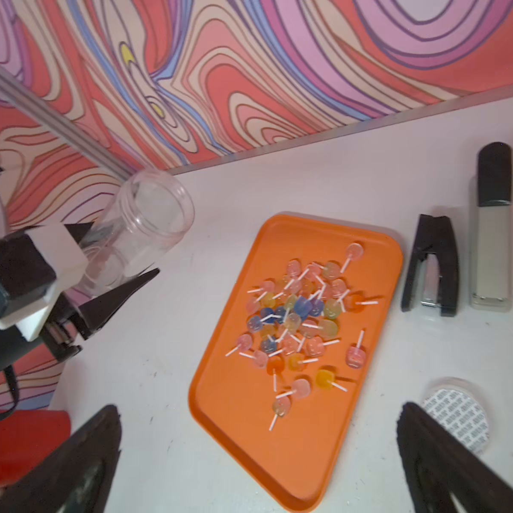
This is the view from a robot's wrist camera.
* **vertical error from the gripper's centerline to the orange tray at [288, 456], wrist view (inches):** down: 9.8
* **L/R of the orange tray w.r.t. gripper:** right
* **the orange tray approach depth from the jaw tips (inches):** 5.3
